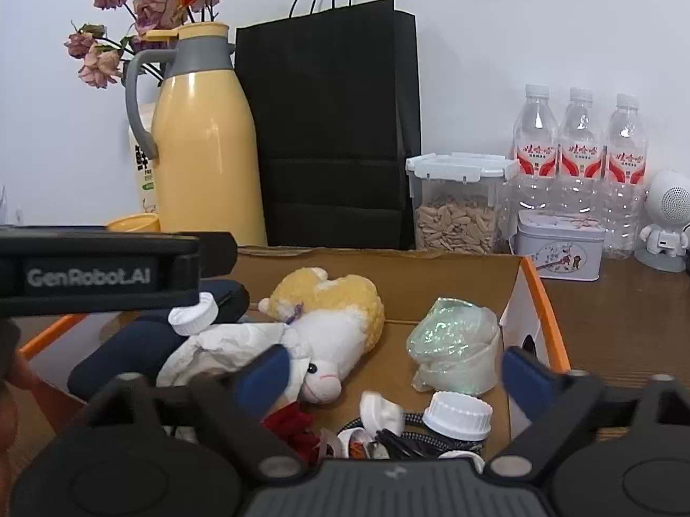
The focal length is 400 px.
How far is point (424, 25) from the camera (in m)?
0.492
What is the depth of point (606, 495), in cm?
4.5
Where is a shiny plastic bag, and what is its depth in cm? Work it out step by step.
Position in the image: (453, 345)
Endpoints: (406, 343), (496, 348)
Size in pixels = √((496 − 406)² + (348 − 343)²) = 90 px
Actual size ≈ 5.8 cm
Depth = focal length × actual size / size in pixels = 400 × 5.8 / 90 = 25.8 cm
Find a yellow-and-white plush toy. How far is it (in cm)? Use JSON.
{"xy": [338, 316], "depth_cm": 26.7}
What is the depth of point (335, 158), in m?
0.485
